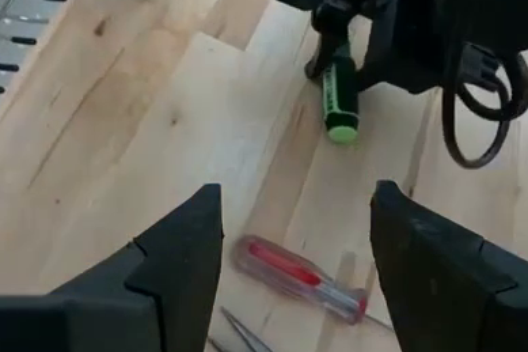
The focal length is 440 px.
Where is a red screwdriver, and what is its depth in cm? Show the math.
Location: (296, 276)
Endpoints: (235, 246), (364, 311)
Span in the image = √((364 - 235)² + (311 - 246)²) = 144 px
Actual span ≈ 9.7 cm
Depth = focal length × actual span / span in the image = 440 × 9.7 / 144 = 29.6 cm
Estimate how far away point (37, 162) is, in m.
0.31
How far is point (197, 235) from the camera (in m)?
0.08
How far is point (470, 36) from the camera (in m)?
0.22
